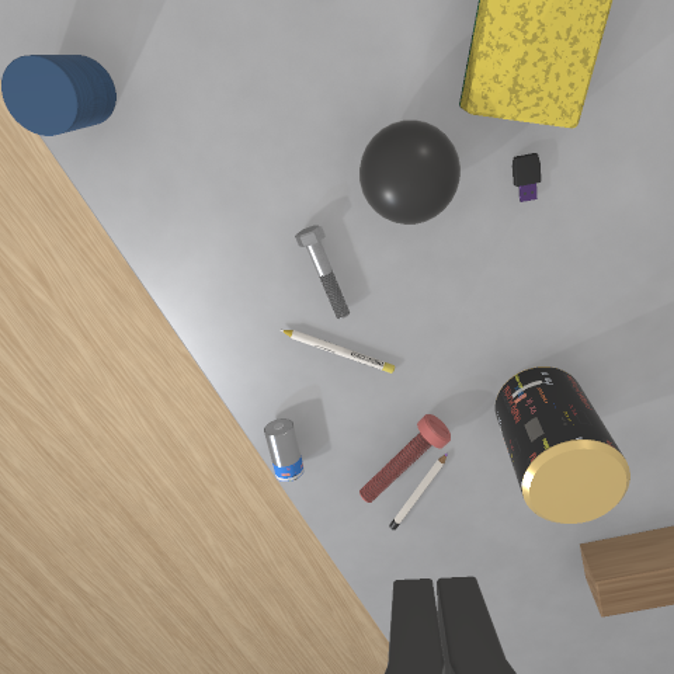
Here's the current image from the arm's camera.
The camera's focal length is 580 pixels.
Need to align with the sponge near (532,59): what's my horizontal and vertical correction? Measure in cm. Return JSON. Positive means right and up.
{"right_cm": 8.8, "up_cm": 11.2}
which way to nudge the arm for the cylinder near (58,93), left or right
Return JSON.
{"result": "left"}
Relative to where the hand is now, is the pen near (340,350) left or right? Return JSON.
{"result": "left"}
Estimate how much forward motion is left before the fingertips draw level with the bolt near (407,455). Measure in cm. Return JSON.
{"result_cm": 32.7}
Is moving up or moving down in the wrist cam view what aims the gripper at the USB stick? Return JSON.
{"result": "up"}
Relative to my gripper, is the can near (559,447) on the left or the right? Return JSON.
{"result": "right"}
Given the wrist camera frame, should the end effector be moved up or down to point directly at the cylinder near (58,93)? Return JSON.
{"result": "up"}
